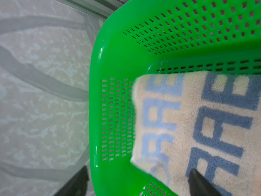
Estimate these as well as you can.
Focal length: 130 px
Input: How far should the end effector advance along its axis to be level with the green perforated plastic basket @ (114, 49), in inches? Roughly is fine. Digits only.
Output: 5
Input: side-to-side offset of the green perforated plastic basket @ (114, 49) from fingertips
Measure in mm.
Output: 32 left
